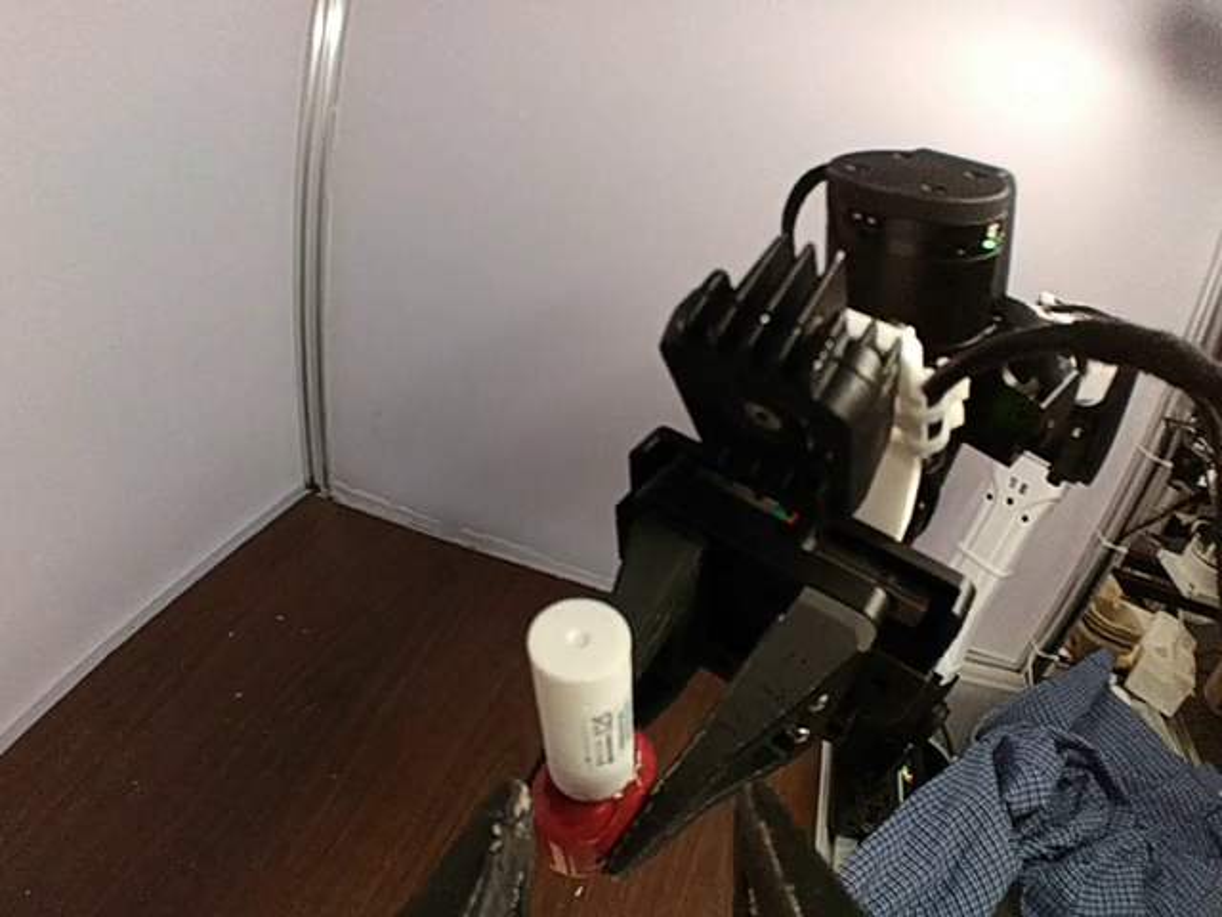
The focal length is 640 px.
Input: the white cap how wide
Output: approx. 0.014 metres
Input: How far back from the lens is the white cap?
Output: approx. 0.091 metres
